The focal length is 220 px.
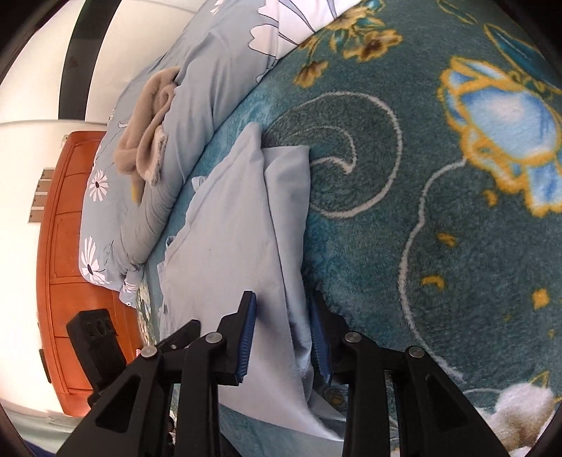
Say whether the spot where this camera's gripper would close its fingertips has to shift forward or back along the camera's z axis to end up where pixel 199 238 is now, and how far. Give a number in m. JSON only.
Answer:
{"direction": "forward", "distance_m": 0.091}

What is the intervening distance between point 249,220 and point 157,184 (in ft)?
0.71

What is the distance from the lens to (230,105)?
7.26 inches

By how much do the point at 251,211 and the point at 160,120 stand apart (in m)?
0.30

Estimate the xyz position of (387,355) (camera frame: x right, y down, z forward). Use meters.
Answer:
(0.044, 0.046, 0.071)

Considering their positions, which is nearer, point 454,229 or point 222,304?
point 454,229

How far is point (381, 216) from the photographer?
0.308ft

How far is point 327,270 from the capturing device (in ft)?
0.38

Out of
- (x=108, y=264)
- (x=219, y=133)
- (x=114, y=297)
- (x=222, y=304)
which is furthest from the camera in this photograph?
(x=114, y=297)

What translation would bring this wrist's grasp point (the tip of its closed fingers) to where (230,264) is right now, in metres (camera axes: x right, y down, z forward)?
(-0.039, -0.020, 0.035)

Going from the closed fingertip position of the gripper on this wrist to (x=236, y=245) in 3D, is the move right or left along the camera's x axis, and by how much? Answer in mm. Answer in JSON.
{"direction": "left", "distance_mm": 33}

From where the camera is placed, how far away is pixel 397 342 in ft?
0.28

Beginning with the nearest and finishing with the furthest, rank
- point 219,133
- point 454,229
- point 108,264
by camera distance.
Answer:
point 454,229, point 219,133, point 108,264

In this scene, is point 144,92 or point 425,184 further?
point 144,92

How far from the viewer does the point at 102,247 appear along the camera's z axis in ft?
1.98

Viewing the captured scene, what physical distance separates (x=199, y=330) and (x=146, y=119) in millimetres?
400

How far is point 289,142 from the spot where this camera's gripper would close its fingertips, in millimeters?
106

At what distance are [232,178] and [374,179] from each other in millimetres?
111

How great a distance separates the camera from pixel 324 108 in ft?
0.38

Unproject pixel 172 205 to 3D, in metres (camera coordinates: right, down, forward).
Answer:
(-0.180, -0.062, 0.326)

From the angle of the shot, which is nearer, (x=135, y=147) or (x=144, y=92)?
(x=144, y=92)

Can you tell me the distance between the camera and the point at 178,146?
23.0 centimetres

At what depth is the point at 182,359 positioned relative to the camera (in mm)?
72

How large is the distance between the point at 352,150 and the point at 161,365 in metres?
0.14

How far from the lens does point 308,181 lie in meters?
0.13

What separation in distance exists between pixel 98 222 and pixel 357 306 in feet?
3.04

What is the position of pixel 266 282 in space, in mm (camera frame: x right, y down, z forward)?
(-8, 24, 127)
